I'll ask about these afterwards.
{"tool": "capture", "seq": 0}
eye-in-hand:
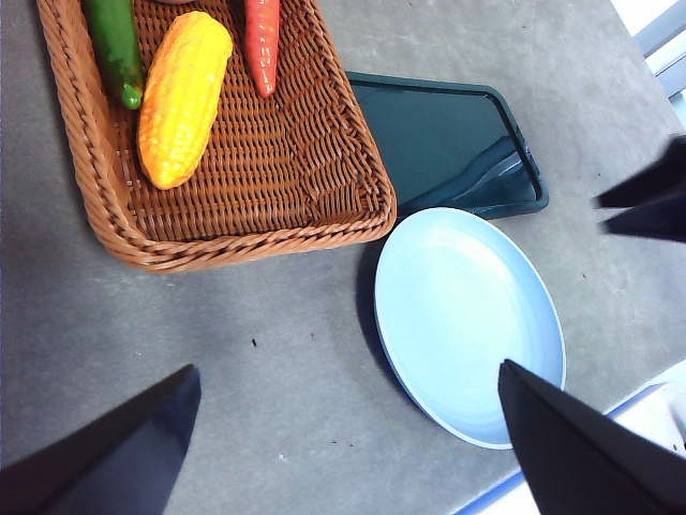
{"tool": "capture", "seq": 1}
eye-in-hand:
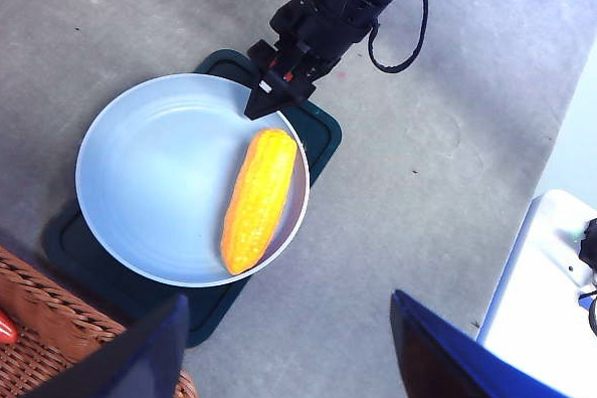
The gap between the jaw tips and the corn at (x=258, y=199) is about 28 cm.
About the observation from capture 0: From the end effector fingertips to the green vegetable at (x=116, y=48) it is 30 cm.
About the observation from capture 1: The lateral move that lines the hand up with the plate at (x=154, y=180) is 13 cm to the left.
